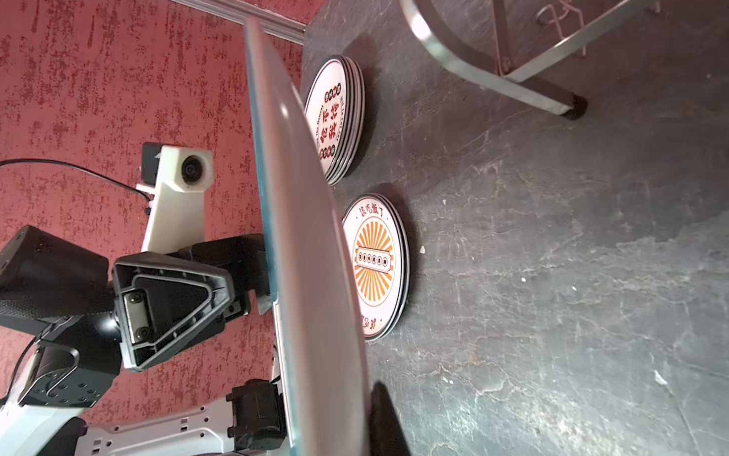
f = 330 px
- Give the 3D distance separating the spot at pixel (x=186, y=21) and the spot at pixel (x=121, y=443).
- 30.7in
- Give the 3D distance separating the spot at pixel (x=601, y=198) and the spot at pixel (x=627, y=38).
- 3.9in
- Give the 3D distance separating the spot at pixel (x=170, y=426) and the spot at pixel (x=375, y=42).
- 23.8in
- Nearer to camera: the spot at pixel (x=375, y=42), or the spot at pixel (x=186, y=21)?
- the spot at pixel (x=375, y=42)
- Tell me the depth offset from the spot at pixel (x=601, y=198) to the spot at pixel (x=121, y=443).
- 8.0in
